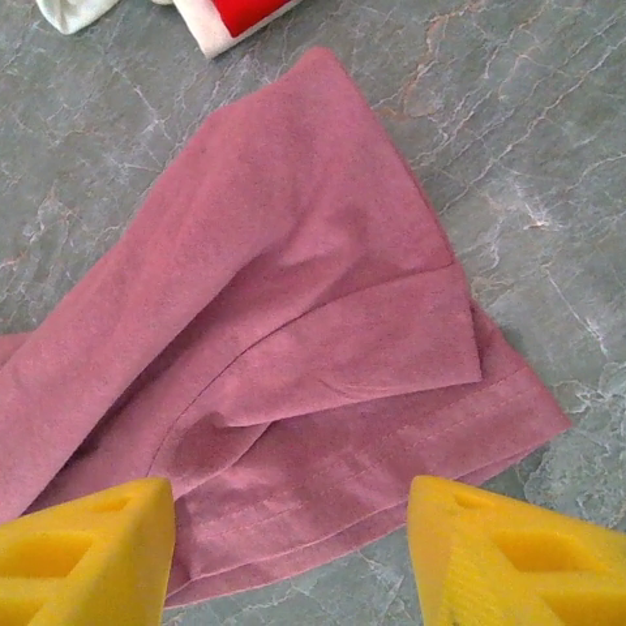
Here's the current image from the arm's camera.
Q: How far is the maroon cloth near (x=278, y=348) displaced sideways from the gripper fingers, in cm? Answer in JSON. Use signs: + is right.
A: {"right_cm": -0.4}
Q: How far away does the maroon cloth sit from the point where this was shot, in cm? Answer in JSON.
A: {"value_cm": 17.2}
